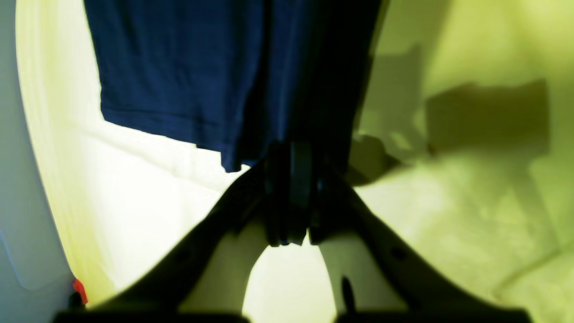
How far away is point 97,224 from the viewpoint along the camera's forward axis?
0.381 meters

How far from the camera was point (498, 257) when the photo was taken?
127 millimetres

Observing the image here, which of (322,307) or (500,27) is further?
(322,307)

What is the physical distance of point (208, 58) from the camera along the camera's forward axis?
0.172 meters

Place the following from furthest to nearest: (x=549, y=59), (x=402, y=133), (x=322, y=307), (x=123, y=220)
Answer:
(x=123, y=220), (x=322, y=307), (x=402, y=133), (x=549, y=59)

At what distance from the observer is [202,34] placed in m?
0.168

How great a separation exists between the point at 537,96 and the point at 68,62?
42.1 cm

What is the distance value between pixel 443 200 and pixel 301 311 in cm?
16.6

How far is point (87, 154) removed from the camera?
33.1 cm

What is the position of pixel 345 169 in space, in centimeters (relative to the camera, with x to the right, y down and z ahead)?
(3.3, 0.4, 15.0)

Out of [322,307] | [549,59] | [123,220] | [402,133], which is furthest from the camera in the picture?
[123,220]

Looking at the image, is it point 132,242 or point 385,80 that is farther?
point 132,242

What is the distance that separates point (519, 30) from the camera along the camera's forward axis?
0.095m

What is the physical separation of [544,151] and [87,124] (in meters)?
0.424

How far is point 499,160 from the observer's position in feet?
0.372

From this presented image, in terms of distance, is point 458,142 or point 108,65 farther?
point 108,65

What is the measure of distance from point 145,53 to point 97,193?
0.847ft

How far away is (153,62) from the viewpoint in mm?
202

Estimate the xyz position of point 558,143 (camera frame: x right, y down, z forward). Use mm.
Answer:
(113, -9, 101)

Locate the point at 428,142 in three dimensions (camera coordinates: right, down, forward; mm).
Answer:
(71, -11, 126)

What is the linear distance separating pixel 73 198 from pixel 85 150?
130 millimetres

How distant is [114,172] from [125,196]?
34 millimetres

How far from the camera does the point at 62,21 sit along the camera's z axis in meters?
0.265
